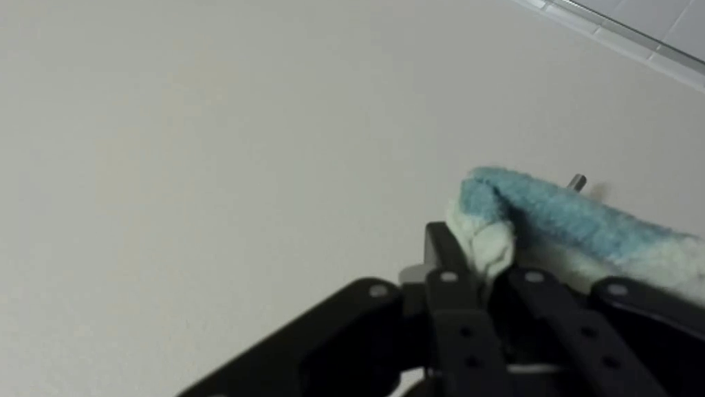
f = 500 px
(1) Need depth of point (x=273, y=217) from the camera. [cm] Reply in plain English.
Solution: I'd say 75.4 cm.
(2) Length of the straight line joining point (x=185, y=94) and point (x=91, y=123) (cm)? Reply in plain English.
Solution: Around 15.4 cm, point to point.
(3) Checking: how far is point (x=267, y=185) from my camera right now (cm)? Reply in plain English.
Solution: Depth: 78.2 cm.
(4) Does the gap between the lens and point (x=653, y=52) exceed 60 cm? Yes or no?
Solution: yes
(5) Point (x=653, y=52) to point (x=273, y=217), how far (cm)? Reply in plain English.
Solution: About 76.5 cm.
